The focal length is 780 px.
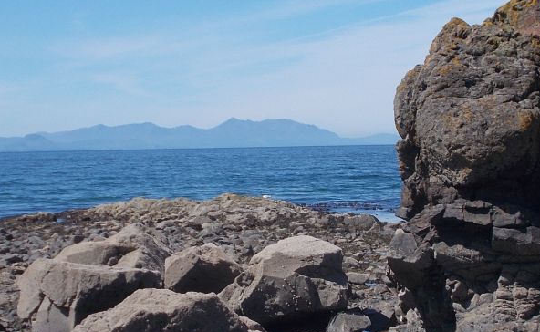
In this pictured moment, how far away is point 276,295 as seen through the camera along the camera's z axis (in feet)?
50.4

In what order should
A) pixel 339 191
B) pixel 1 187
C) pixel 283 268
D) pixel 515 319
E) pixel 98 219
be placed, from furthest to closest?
pixel 1 187 > pixel 339 191 > pixel 98 219 > pixel 283 268 > pixel 515 319

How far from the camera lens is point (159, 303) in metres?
11.8

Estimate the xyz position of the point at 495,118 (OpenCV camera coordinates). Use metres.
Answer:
(3.42, -0.73, 11.66)

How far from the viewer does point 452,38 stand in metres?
13.2

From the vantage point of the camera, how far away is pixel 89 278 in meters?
14.0

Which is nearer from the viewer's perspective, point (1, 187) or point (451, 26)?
point (451, 26)

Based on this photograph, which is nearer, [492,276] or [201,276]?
[492,276]

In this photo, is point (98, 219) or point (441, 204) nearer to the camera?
point (441, 204)

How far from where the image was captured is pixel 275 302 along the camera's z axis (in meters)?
15.3

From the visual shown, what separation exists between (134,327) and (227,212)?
26.0 metres

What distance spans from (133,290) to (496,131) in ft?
22.8

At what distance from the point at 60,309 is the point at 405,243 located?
21.6 feet

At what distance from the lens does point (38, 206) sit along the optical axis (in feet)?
173

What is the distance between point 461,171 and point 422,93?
165cm

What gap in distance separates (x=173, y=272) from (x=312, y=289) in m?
2.91

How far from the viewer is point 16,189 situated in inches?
2724

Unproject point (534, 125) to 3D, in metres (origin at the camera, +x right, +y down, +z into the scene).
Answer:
(3.96, -0.61, 11.48)

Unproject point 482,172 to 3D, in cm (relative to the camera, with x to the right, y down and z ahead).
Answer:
(327, 10, 1184)

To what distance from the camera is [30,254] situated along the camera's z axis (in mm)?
25641

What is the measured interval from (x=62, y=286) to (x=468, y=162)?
24.9ft

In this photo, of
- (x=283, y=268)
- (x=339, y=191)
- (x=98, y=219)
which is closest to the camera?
(x=283, y=268)

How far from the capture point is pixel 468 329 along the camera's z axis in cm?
1188
